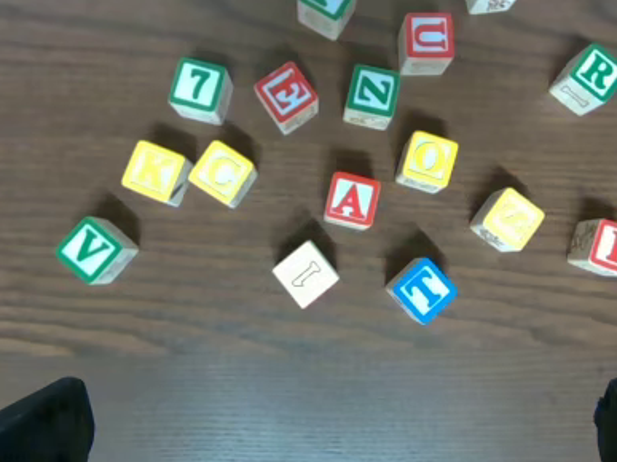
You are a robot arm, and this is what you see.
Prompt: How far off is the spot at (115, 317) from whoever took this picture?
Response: 34.1 centimetres

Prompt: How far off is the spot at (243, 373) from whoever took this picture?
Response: 33.9 centimetres

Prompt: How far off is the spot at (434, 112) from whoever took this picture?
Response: 34.9 centimetres

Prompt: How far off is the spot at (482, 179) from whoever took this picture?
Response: 34.6 centimetres

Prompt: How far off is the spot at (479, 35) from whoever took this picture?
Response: 35.2 centimetres

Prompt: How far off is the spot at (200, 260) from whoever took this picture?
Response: 34.3 centimetres

